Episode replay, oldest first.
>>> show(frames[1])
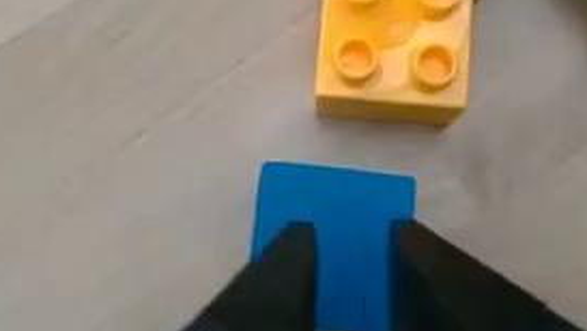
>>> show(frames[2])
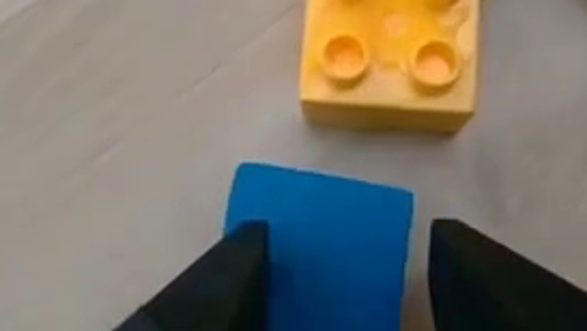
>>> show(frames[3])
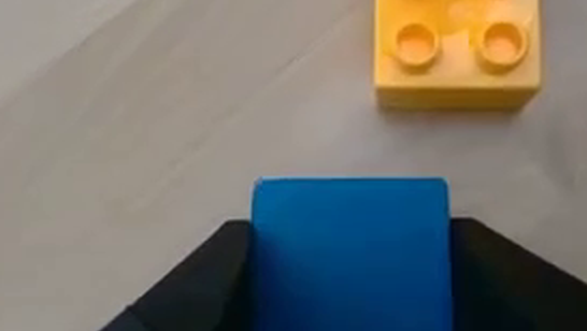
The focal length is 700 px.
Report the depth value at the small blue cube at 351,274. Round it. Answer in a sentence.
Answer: The photo places the small blue cube at 351,274 at a depth of 4 inches.
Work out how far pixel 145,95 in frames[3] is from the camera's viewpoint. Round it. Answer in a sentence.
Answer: Judging by eye, pixel 145,95 in frames[3] is 7 inches from the camera.
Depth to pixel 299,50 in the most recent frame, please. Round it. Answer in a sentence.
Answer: Relative to the camera, pixel 299,50 in the most recent frame sits at a depth of 6 inches.
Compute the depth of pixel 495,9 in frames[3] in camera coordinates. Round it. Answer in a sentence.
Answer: The depth of pixel 495,9 in frames[3] is 5 inches.
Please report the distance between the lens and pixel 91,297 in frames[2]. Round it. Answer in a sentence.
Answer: The z-distance from the camera to pixel 91,297 in frames[2] is 6 inches.
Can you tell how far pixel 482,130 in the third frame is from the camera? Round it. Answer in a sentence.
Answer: The range from the camera to pixel 482,130 in the third frame is 6 inches.
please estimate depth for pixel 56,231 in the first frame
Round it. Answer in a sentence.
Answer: Judging by eye, pixel 56,231 in the first frame is 7 inches from the camera.
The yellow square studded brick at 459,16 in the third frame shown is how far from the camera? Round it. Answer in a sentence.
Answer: The yellow square studded brick at 459,16 in the third frame shown sits 5 inches from the camera.
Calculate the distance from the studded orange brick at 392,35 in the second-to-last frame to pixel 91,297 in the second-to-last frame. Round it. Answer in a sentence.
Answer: Pixel 91,297 in the second-to-last frame lies at a distance from the studded orange brick at 392,35 in the second-to-last frame of about 3 inches.
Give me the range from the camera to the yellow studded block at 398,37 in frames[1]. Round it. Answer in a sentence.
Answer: The z-distance from the camera to the yellow studded block at 398,37 in frames[1] is 6 inches.
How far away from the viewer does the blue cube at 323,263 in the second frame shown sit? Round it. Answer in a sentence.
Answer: Along the camera's viewing axis, the blue cube at 323,263 in the second frame shown is 4 inches out.
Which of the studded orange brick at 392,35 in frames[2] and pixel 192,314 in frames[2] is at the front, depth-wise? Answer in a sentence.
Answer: The studded orange brick at 392,35 in frames[2] and pixel 192,314 in frames[2] differ in depth, and the closer of them is pixel 192,314 in frames[2].
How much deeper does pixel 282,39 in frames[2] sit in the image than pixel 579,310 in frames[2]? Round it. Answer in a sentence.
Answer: Relative to pixel 579,310 in frames[2], pixel 282,39 in frames[2] is further back by 3 inches.
